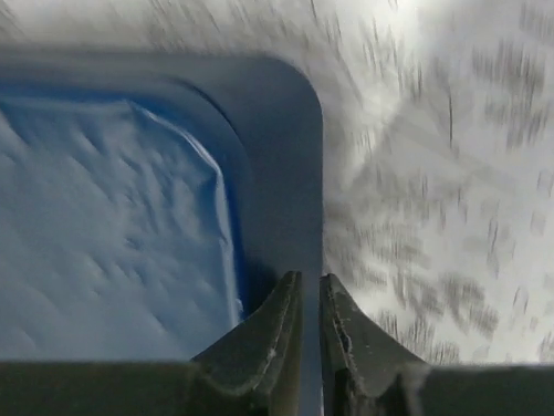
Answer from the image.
Measured from the camera, the point at (x=415, y=24) is 16.0 cm away.
From where the picture was taken, the point at (x=289, y=239) is about 16.2 cm away.
The range from the camera to the point at (x=218, y=159) is 12.1 cm.
